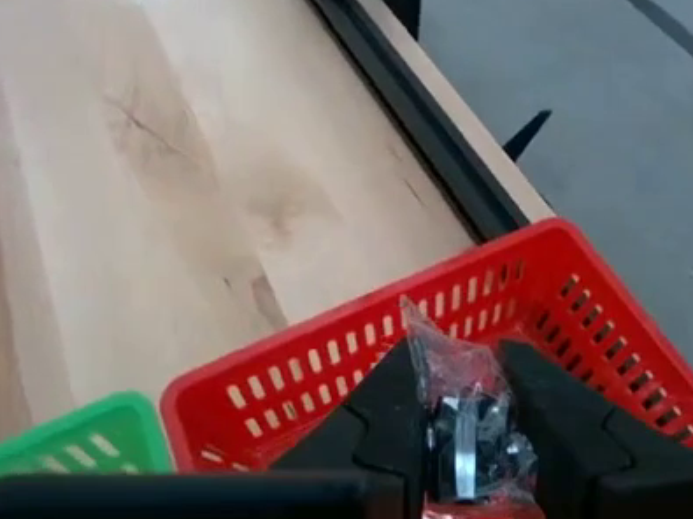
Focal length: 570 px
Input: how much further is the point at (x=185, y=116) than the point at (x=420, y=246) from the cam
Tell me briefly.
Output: About 5.3 cm further away.
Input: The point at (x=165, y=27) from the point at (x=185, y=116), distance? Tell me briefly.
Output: approx 8.2 cm
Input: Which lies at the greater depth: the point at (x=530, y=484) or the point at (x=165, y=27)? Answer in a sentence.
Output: I'd go with the point at (x=165, y=27).
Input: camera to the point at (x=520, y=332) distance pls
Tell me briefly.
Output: Somewhere near 23.8 cm.
